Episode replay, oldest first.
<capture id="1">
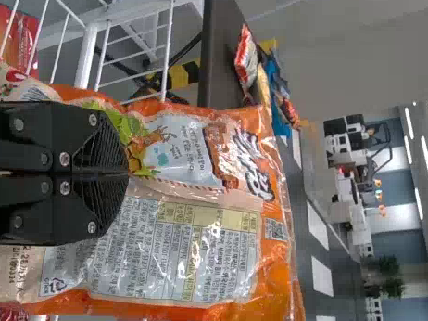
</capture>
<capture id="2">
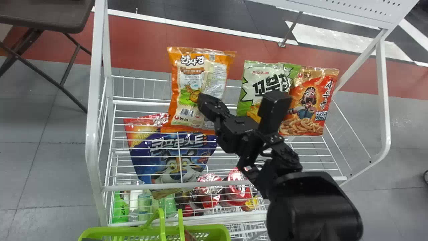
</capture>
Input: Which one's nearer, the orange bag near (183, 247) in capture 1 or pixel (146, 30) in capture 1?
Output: orange bag near (183, 247) in capture 1
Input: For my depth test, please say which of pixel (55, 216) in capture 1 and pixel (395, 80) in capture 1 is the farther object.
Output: pixel (395, 80) in capture 1
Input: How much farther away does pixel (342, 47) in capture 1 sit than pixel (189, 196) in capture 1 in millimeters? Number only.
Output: 1683
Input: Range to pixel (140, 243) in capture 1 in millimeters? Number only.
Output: 160
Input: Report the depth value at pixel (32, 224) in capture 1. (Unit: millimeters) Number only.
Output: 119
